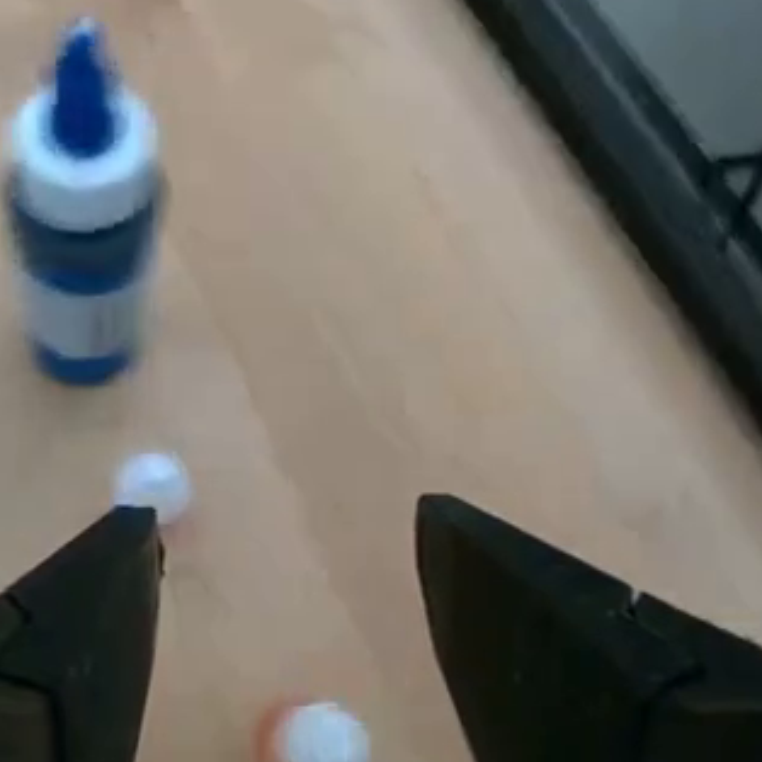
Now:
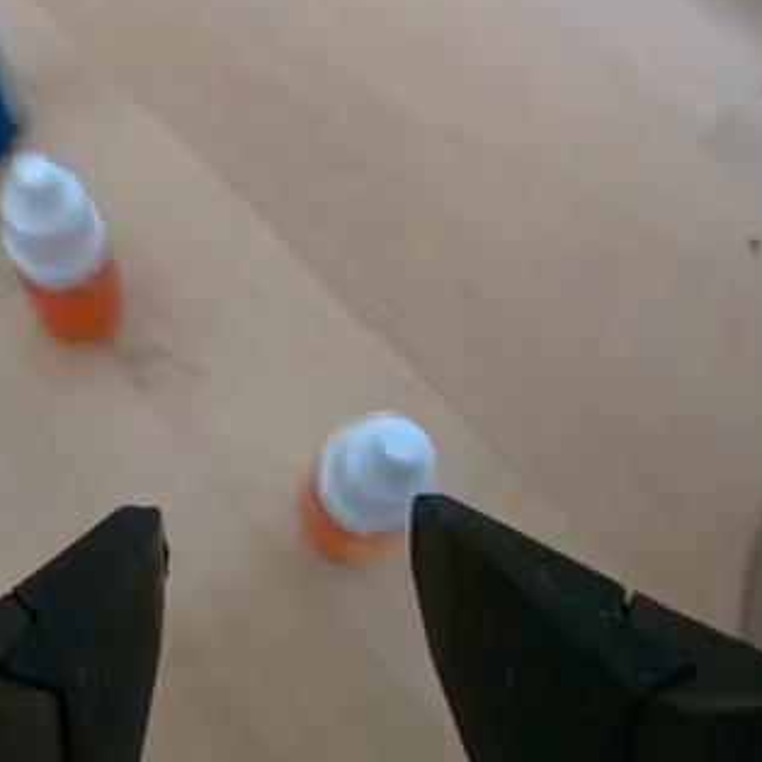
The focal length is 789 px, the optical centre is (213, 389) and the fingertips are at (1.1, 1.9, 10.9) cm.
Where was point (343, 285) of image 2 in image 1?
[339, 561]
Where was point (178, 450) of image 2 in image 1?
[186, 663]
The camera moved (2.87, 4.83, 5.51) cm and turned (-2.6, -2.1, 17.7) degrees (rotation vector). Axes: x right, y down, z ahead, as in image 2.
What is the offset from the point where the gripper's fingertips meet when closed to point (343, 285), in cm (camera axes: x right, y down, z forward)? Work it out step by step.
Same point in image 1: (339, 561)
Lens distortion: small
With the camera's turn undone = (339, 561) rotated by (2.6, 2.1, -17.7) degrees = (408, 475)
Disparity in y = 475 - 285 = 190 px
Pixels from centre = 475 - 389 = 86 px
Depth = (focal length · move down - pixels from centre · move ahead) / disparity = (789 · 4.83 - 86 · 5.51) / 190 = (3810.87 - 473.86) / 190 = 3337.01 / 190 = 17.6 cm
Right of the camera = (x - centre x) · depth / focal length = (343 - 213) · 17.6 / 789 = 2.9 cm
Down from the camera = (y - centre y) · depth / focal length = (285 - 389) · 17.6 / 789 = -2.3 cm
Offset = (right, down, depth) - fingertips = (2.9, -2.3, 17.6) - (1.1, 1.9, 10.9) = (1.8, -4.2, 6.7) cm
Would the fingertips close on that exact spot? no
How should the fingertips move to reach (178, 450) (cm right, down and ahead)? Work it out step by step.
Same point in image 1: (186, 663)
Lens distortion: small
With the camera's turn undone = (186, 663) rotated by (2.6, 2.1, -17.7) degrees = (293, 615)
Disparity in y = 615 - 450 = 165 px
Pixels from centre = 615 - 389 = 226 px
Depth = (focal length · move down - pixels from centre · move ahead) / disparity = (789 · 4.83 - 226 · 5.51) / 165 = (3810.87 - 1245.26) / 165 = 2565.61 / 165 = 15.5 cm
Right of the camera = (x - centre x) · depth / focal length = (178 - 213) · 15.5 / 789 = -0.7 cm
Down from the camera = (y - centre y) · depth / focal length = (450 - 389) · 15.5 / 789 = 1.2 cm
Offset = (right, down, depth) - fingertips = (-0.7, 1.2, 15.5) - (1.1, 1.9, 10.9) = (-1.8, -0.7, 4.6) cm
Would the fingertips close on that exact spot? no
